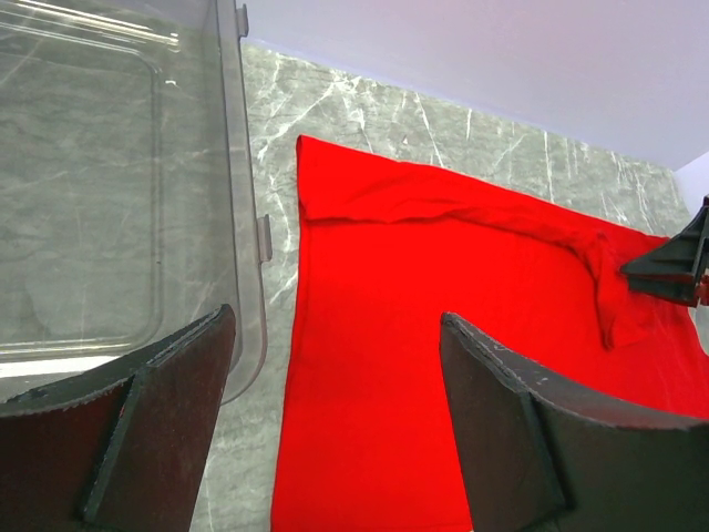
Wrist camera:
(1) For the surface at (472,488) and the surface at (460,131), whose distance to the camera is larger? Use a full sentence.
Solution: Between the surface at (472,488) and the surface at (460,131), the object deeper in the scene is the surface at (460,131).
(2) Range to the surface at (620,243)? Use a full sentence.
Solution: From where the picture was taken, the surface at (620,243) is about 0.628m away.
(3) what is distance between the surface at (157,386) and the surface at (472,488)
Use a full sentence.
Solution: The estimated distance from the surface at (472,488) to the surface at (157,386) is 0.081m.
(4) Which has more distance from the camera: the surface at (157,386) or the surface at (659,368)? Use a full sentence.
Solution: Between the surface at (659,368) and the surface at (157,386), the more distant from the lens is the surface at (659,368).
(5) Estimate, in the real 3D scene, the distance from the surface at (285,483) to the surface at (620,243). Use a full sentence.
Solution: The real-world distance between the surface at (285,483) and the surface at (620,243) is approximately 0.572m.
